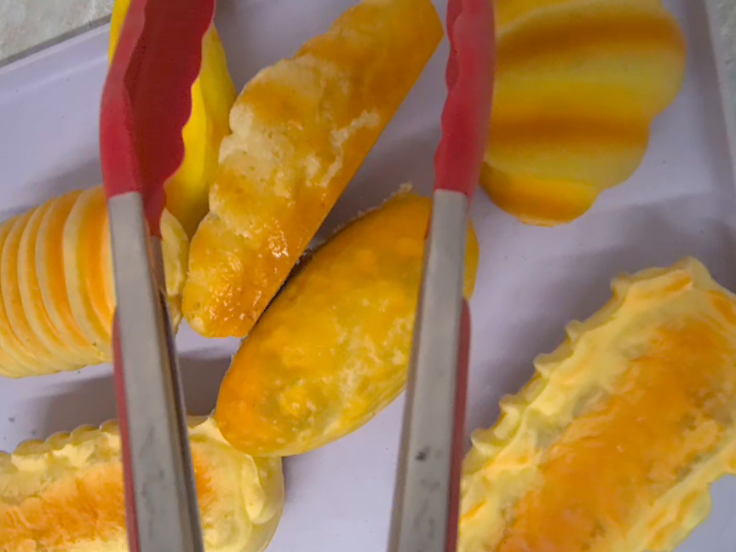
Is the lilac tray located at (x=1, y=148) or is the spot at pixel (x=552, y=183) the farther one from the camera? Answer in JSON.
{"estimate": "lilac tray located at (x=1, y=148)"}
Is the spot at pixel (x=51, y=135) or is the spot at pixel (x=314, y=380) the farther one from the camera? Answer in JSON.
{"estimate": "spot at pixel (x=51, y=135)"}
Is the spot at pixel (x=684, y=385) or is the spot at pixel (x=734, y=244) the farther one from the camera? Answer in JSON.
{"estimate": "spot at pixel (x=734, y=244)"}
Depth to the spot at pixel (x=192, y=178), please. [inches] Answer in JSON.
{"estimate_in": 8.7}
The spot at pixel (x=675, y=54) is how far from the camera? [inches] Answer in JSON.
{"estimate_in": 8.0}
